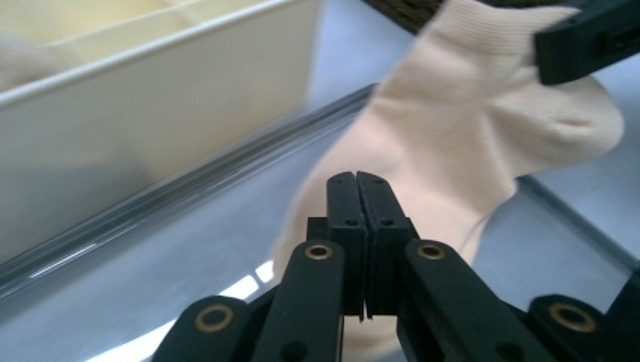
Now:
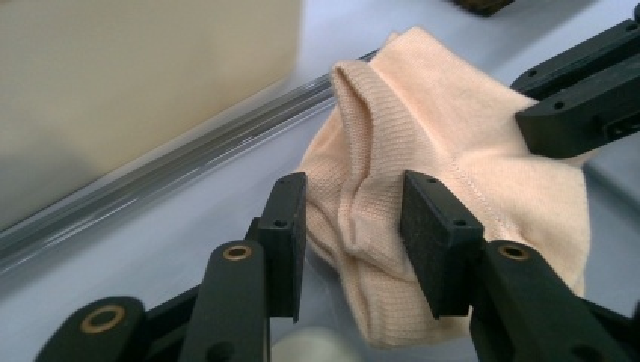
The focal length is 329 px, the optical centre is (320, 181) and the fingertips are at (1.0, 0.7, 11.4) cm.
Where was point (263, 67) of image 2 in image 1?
[282, 98]
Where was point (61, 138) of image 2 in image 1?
[135, 150]
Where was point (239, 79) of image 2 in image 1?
[264, 107]
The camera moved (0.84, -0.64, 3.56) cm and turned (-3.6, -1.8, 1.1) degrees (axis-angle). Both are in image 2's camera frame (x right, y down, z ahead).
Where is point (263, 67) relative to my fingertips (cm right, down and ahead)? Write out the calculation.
In image 1: (282, 98)
Lens distortion: small
With the camera's turn undone = (282, 98) rotated by (3.6, 1.8, -1.1) degrees = (290, 77)
Shift in x = 290 − 263 = 27 px
Pixels from centre = 290 − 320 = -30 px
Depth = (focal length × move right − pixels from centre × move ahead) ÷ shift = (329 × 0.84 − (-30) × 3.56) ÷ 27 = (276.36 − (-106.8)) ÷ 27 = 383.16 ÷ 27 = 14.2 cm
Right of the camera = (x − centre x) × depth ÷ focal length = (263 − 320) × 14.2 ÷ 329 = -2.5 cm
Down from the camera = (y − centre y) × depth ÷ focal length = (67 − 181) × 14.2 ÷ 329 = -4.9 cm
From the fingertips = (right, down, depth) − fingertips = (-2.5, -4.9, 14.2) − (1.0, 0.7, 11.4) = (-3.5, -5.6, 2.8) cm
If I closed now, would that point be between the fingertips? no
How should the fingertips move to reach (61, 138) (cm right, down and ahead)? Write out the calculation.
In image 1: (135, 150)
Lens distortion: small
With the camera's turn undone = (135, 150) rotated by (3.6, 1.8, -1.1) degrees = (146, 133)
Shift in x = 146 − 61 = 85 px
Pixels from centre = 146 − 320 = -174 px
Depth = (focal length × move right − pixels from centre × move ahead) ÷ shift = (329 × 0.84 − (-174) × 3.56) ÷ 85 = (276.36 − (-619.44)) ÷ 85 = 895.8 ÷ 85 = 10.5 cm
Right of the camera = (x − centre x) × depth ÷ focal length = (61 − 320) × 10.5 ÷ 329 = -8.3 cm
Down from the camera = (y − centre y) × depth ÷ focal length = (138 − 181) × 10.5 ÷ 329 = -1.4 cm
From the fingertips = (right, down, depth) − fingertips = (-8.3, -1.4, 10.5) − (1.0, 0.7, 11.4) = (-9.3, -2.1, -0.9) cm
If I closed now, would that point be between the fingertips? no
